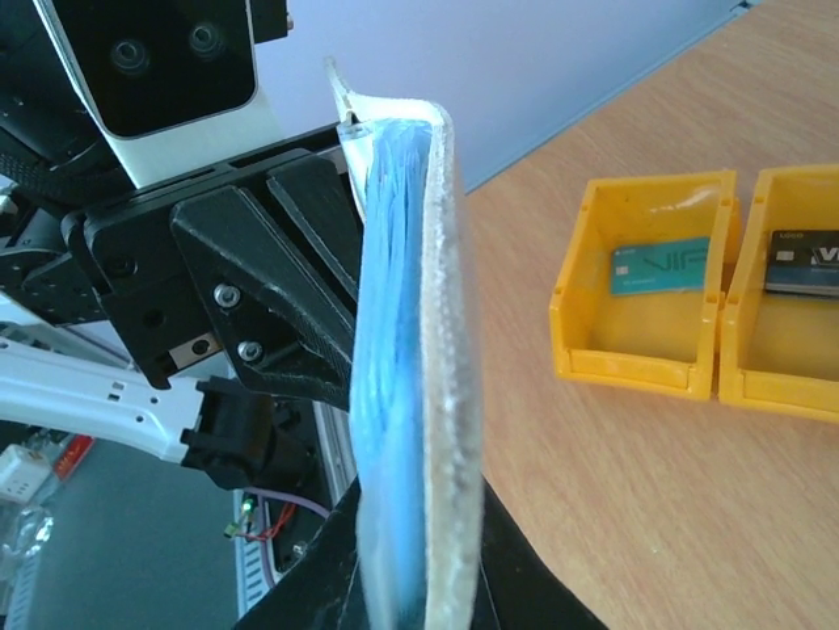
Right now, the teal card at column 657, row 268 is 44.7 cm from the gripper tips.
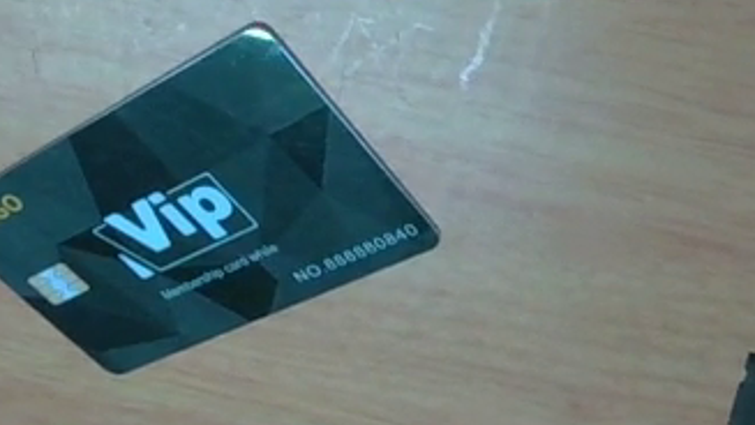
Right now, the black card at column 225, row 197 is 7.1 cm from the gripper tips.
